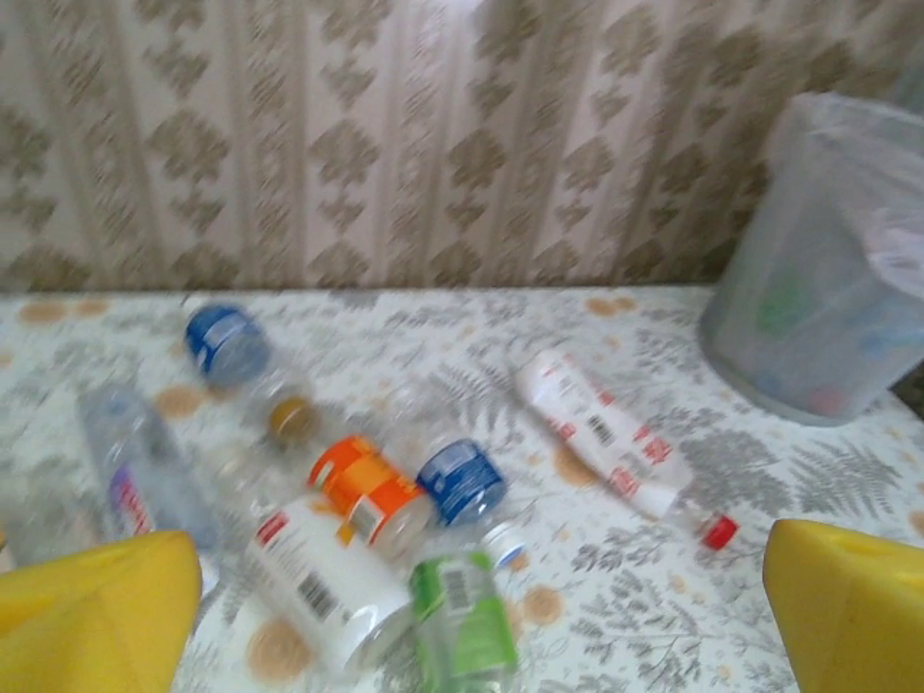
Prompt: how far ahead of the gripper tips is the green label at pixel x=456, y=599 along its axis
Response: 17.9 centimetres

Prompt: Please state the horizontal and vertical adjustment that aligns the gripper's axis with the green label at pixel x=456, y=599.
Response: left 0.9 centimetres, then down 22.6 centimetres

